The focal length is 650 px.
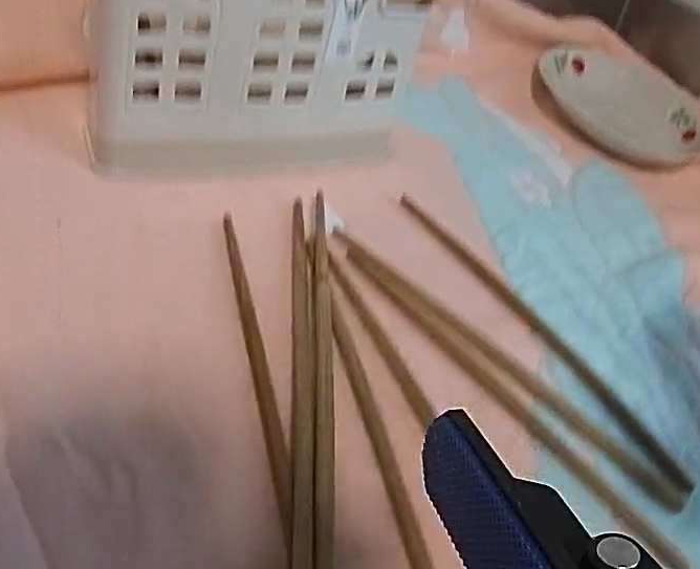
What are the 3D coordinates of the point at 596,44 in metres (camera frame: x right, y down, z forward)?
(0.275, -0.242, 0.620)

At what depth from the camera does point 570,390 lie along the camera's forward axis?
316mm

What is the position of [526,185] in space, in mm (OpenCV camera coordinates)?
(128, -67, 447)

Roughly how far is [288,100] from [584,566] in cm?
30.6

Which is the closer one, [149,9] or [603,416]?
[149,9]

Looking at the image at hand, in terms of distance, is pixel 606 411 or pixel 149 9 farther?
pixel 606 411

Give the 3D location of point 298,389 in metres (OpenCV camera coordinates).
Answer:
(-0.021, 0.044, 0.268)

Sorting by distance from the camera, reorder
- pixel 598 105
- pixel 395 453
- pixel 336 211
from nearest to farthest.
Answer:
pixel 395 453 < pixel 336 211 < pixel 598 105

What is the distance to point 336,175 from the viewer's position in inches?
15.46

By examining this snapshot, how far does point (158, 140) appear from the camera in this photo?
0.33m

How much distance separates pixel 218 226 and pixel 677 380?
0.28 metres

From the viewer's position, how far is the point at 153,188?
33.5cm

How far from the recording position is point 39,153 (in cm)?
33.0

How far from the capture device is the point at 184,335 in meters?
0.27

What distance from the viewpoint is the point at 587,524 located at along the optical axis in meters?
0.26

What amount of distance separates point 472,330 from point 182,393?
0.486ft

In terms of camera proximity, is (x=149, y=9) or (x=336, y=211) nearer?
(x=149, y=9)

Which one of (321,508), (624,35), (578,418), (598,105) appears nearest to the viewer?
(321,508)

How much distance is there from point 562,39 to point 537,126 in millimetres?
147

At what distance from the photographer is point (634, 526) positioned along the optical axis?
0.27 meters

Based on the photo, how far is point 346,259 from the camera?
13.30 inches

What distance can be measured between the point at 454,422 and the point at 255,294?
0.662 feet

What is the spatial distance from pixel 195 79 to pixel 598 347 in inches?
10.33
